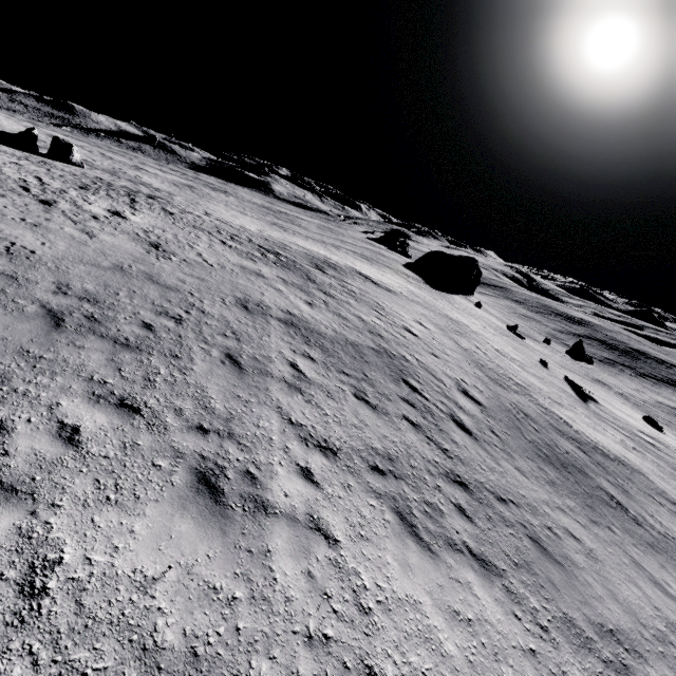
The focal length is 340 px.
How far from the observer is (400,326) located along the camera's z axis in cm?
1930

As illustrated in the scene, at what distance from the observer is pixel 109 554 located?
13.8 ft

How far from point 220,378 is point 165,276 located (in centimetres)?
630

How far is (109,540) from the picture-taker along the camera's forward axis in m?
4.33

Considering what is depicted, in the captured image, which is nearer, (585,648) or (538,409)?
(585,648)

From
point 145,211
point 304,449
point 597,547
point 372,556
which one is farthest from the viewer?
point 145,211

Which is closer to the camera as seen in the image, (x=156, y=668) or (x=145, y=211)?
(x=156, y=668)

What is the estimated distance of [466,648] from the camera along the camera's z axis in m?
5.36

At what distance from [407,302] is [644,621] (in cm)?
2120

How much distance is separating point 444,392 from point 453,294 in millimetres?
44879

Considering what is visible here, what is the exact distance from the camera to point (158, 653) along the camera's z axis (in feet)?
11.9

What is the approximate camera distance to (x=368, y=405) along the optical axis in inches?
411

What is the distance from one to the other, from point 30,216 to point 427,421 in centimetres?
1644

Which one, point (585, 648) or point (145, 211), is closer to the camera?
point (585, 648)

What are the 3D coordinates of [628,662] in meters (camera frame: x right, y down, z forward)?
(5.84, 6.52, 6.78)

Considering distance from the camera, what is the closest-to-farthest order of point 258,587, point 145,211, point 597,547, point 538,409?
point 258,587 → point 597,547 → point 538,409 → point 145,211

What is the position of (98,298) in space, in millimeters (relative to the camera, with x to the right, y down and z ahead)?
(-6586, -1090, 9305)

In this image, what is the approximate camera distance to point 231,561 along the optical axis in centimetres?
474

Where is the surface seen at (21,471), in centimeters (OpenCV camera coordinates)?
(-431, 182, 461)

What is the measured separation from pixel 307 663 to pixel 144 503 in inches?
119

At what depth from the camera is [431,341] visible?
63.4 ft

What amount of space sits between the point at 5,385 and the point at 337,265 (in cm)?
2511

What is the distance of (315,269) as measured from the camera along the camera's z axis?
23.8m
